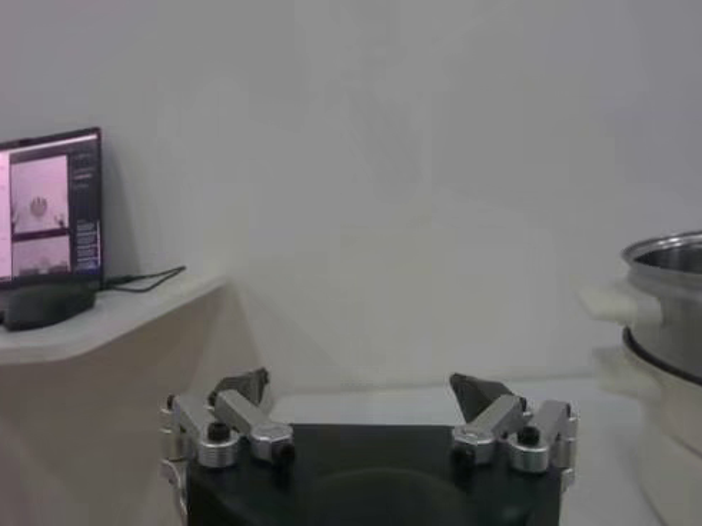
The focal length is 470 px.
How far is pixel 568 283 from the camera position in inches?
25.85

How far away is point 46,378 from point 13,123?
450 millimetres

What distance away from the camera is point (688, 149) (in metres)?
0.606

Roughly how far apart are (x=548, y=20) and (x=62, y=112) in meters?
0.761

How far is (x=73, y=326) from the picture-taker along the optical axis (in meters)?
0.481

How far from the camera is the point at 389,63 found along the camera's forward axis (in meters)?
0.664

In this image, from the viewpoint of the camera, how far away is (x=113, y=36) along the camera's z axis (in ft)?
2.423

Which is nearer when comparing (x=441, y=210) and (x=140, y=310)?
(x=140, y=310)

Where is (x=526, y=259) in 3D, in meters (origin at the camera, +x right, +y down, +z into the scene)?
(0.246, -0.005, 0.662)

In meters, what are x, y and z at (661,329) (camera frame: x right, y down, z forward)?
(0.220, 0.047, 0.335)

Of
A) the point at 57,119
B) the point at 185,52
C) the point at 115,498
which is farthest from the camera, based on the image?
the point at 115,498

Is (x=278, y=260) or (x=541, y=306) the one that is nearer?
(x=541, y=306)

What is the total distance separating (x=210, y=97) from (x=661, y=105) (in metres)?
0.627

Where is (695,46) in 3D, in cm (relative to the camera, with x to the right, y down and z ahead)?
(43.0, -27.0, 59.0)

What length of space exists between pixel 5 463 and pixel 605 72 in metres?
1.200

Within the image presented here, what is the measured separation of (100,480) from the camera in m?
0.838

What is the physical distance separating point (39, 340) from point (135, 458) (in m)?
0.476

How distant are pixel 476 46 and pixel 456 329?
395mm

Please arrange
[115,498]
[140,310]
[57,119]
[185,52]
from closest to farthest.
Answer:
[140,310] < [185,52] < [57,119] < [115,498]

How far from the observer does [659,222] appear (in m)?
0.624

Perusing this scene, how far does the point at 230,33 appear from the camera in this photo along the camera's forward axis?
0.702 m

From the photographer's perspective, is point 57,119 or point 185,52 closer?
point 185,52

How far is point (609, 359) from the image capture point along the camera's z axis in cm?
40.2
